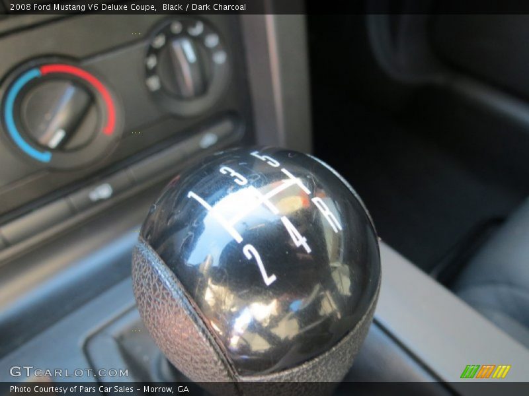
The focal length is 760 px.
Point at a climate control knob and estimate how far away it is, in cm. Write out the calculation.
Position in the image: (186, 65)
Edge pixels: (184, 16), (188, 115)
Apparent span = sqrt((188 - 184)**2 + (115 - 16)**2) = 99 px
True span ~ 4.7 cm
Depth = focal length * true span / apparent span = 760 * 4.7 / 99 = 36.1 cm
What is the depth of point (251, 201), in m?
0.265
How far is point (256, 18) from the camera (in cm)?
36.9
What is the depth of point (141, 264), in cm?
27.7
